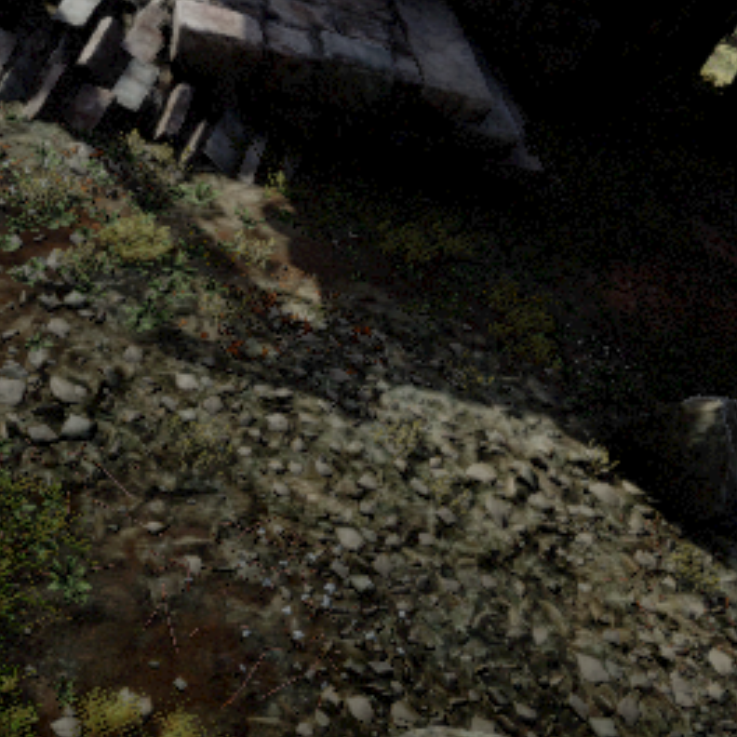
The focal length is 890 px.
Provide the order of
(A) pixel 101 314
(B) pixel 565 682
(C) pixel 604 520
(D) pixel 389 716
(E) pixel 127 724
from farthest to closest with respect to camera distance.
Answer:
(C) pixel 604 520 > (A) pixel 101 314 > (B) pixel 565 682 > (D) pixel 389 716 > (E) pixel 127 724

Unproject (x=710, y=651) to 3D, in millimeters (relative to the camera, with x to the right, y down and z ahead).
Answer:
(2490, 2121, 6707)

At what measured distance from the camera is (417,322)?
8.61 m

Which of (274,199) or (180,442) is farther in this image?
(274,199)

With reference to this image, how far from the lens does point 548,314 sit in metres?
9.74

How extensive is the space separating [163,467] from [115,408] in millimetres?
615

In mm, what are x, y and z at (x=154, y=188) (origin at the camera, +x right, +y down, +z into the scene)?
(-2035, -1627, 8624)

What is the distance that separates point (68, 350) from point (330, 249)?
326 centimetres

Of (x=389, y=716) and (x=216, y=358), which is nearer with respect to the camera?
(x=389, y=716)

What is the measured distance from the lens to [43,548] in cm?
499

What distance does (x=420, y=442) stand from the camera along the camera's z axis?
719cm

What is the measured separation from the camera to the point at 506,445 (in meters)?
7.68

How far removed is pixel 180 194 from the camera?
28.5 ft

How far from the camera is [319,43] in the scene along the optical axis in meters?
10.0

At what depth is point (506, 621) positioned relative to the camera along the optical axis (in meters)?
6.08

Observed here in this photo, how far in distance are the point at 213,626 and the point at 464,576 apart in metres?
1.98

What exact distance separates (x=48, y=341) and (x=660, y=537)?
506cm

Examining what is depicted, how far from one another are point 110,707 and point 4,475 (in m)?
1.79

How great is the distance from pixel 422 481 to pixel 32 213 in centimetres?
400

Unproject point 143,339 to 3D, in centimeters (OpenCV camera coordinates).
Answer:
(-176, -20, 692)

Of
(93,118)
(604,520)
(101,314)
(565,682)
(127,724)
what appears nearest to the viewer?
(127,724)

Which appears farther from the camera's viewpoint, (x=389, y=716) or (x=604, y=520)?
(x=604, y=520)

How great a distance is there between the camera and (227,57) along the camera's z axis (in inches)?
376
